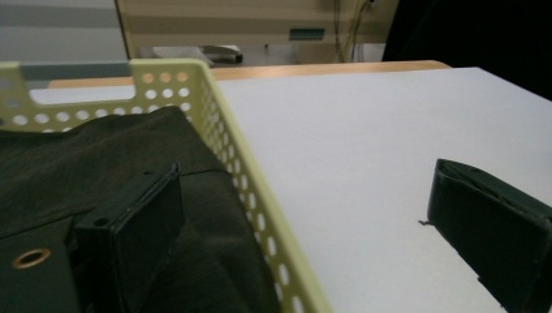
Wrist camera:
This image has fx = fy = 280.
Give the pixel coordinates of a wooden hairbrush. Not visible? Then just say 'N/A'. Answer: N/A
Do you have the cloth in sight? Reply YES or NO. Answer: YES
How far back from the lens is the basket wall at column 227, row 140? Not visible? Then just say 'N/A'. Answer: Close to 7.8 inches.
